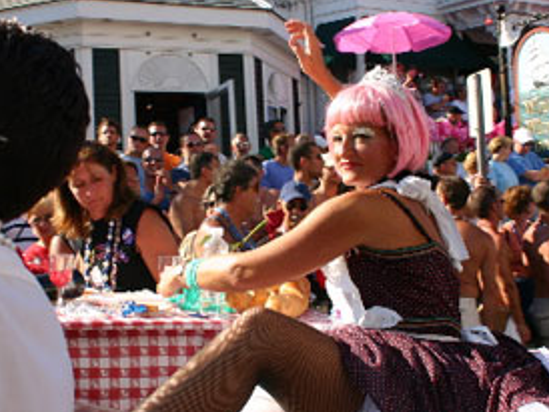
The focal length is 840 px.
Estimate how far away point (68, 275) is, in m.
3.703
